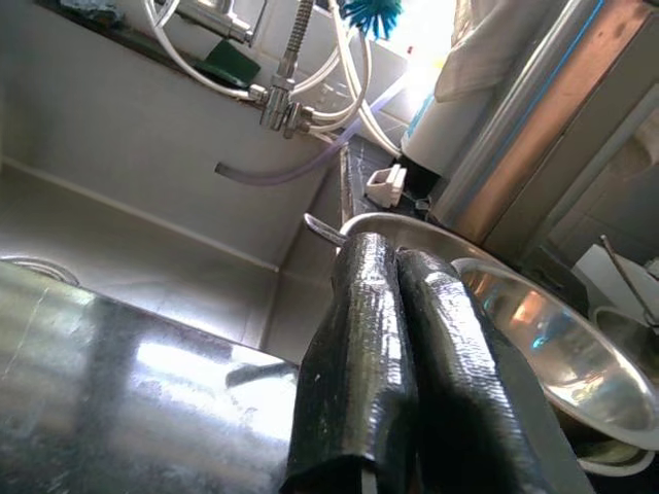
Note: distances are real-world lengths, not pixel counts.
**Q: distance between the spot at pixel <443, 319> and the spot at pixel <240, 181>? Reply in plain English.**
Around 55.7 centimeters.

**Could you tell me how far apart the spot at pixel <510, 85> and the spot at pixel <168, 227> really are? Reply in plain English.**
It comes to 49.9 centimeters.

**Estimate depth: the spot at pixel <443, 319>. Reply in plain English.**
That's 6.4 centimeters.

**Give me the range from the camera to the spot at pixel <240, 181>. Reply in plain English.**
Around 59.2 centimeters.

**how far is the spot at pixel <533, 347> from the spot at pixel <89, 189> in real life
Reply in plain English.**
Roughly 61.5 centimeters in a straight line.

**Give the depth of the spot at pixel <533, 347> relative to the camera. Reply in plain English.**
Maybe 25.9 centimeters.

